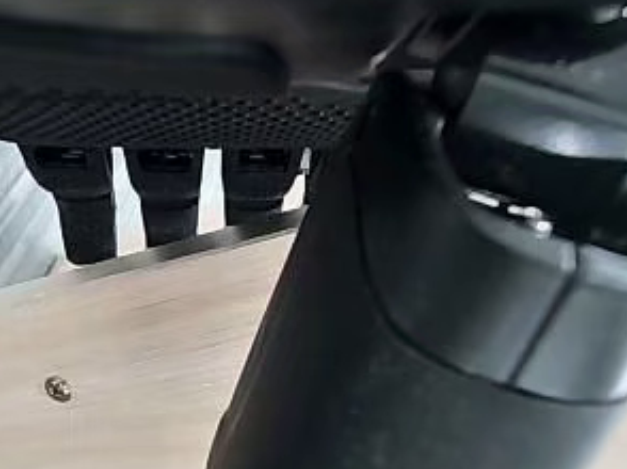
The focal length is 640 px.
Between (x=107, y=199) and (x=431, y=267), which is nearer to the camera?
(x=431, y=267)

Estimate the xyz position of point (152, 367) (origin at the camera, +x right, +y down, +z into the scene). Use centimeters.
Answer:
(-4.4, 3.7, 17.3)

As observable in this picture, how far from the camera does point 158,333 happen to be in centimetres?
16.7

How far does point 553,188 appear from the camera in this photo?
2.50 inches

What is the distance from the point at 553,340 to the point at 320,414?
22 mm

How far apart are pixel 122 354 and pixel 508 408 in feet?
0.444

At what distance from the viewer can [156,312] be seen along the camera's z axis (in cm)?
16.5

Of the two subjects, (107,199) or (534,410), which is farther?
(107,199)

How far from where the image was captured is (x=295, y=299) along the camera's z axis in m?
0.067

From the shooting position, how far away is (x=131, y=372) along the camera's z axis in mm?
175

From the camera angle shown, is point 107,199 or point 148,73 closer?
point 148,73

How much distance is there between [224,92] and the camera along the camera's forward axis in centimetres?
6.6

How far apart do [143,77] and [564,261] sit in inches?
1.60

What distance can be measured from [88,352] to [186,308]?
0.122 ft

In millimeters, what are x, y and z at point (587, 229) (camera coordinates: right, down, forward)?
(25, 0, 65)

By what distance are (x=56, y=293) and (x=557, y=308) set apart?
0.474ft

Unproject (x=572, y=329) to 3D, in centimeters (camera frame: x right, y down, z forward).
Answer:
(2.1, 0.8, 5.7)

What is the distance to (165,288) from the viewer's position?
0.161 metres

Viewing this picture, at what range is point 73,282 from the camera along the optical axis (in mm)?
167

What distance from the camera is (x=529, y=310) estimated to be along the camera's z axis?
2.21 inches
